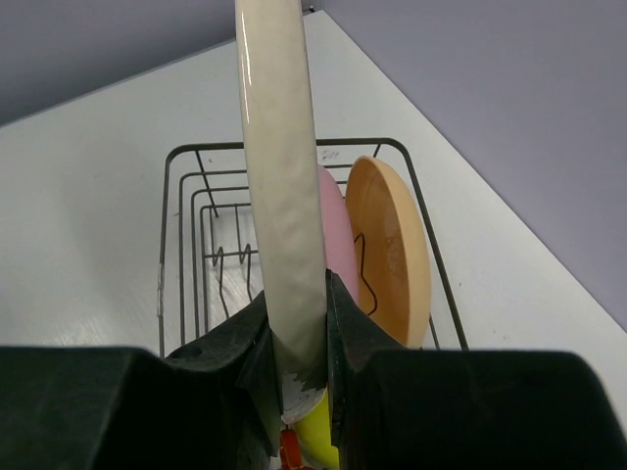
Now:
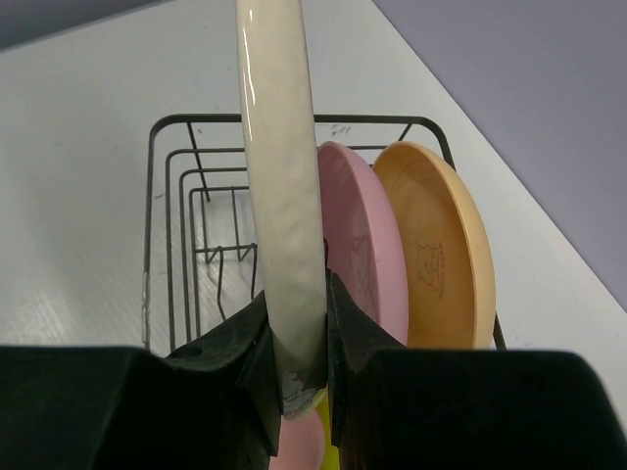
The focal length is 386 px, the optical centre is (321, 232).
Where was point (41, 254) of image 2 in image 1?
[79, 262]
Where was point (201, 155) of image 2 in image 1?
[208, 177]
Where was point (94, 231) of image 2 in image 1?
[121, 243]
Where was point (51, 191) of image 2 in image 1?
[87, 212]
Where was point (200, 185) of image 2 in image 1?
[209, 203]
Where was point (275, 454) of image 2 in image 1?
on the gripper
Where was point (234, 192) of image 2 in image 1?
[237, 208]
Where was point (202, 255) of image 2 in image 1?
[210, 259]
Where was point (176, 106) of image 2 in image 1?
[189, 140]
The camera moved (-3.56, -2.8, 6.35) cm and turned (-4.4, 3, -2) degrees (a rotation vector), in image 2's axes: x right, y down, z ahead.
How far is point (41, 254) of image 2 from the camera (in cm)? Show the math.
Match in image 1: (79, 262)
Lens distortion: small
Without the rotation = (79, 262) rotated by (4.4, -3, 2) degrees = (50, 224)
Disparity in y = 224 − 254 = -30 px
Pixels from centre = 224 − 232 = -8 px
Depth = (focal length × move down − pixels from centre × move ahead) / disparity = (386 × (-2.8) − (-8) × 6.35) / (-30) = (-1080.8 − (-50.8)) / (-30) = -1030 / (-30) = 34.3 cm
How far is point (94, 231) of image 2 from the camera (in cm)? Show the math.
Match in image 1: (121, 243)
Lens distortion: small
Without the rotation = (121, 243) rotated by (4.4, -3, 2) degrees = (95, 206)
Disparity in y = 206 − 231 = -25 px
Pixels from centre = 206 − 232 = -26 px
Depth = (focal length × move down − pixels from centre × move ahead) / disparity = (386 × (-2.8) − (-26) × 6.35) / (-25) = (-1080.8 − (-165.1)) / (-25) = -915.7 / (-25) = 36.6 cm
